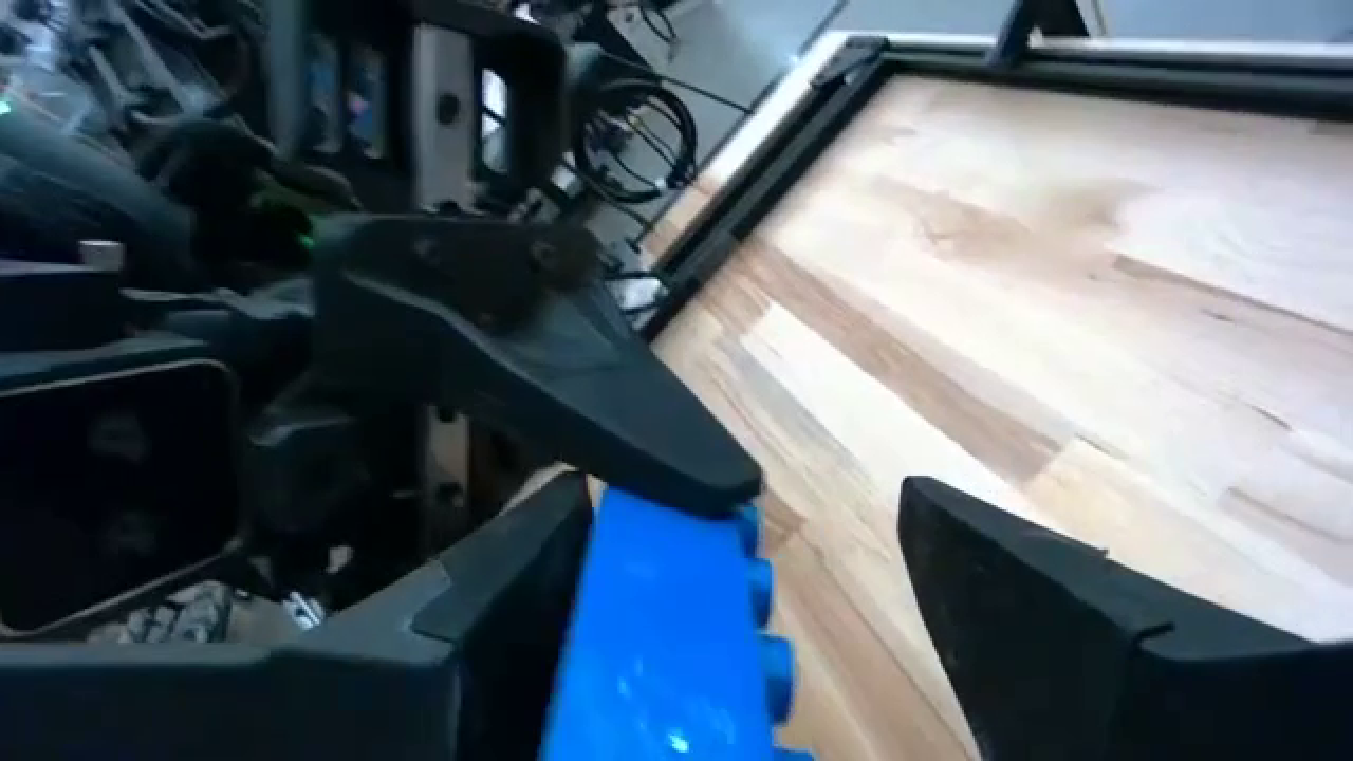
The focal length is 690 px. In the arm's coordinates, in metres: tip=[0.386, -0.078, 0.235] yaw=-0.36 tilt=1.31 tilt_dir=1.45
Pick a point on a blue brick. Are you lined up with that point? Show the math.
Blue brick: pixel (666, 622)
Spot straight below the gripper: (750, 500)
Offset right in the image ≈ 0.004 m
Offset up in the image ≈ -0.033 m
Image right, in the arm's axes = (cos(yaw), sin(yaw)) = (cos(-0.36), sin(-0.36)) = (0.936, -0.352)
Image up, in the arm's axes = (-sin(yaw), cos(yaw)) = (0.352, 0.936)
Move = offset right × image right + offset up × image up = 0.004 × (0.936, -0.352) + (-0.033) × (0.352, 0.936) = (-0.008, -0.032) m
Target = tip + move = (0.386, -0.078) + (-0.008, -0.032) = (0.378, -0.110) m
Distance to move = √((-0.008)² + (-0.032)²) = 0.033 m
Lined up (within 0.02 m)? 0.033 ≥ 0.02, so no
